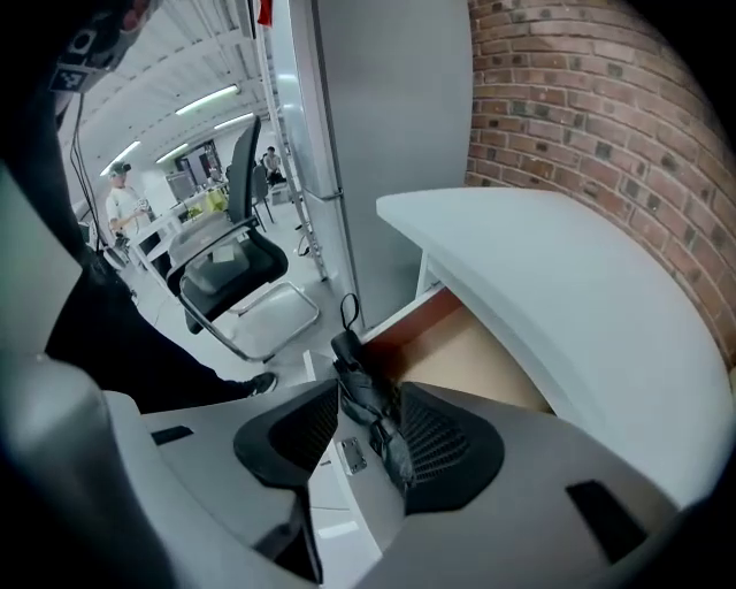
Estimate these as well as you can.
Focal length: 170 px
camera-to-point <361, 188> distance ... 41.4 cm.
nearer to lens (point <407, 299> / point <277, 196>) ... Point <407, 299>.
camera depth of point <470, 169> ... 54.1 cm.
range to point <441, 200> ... 16.2 cm.
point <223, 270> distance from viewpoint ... 51.9 cm.
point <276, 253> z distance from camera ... 60.8 cm.
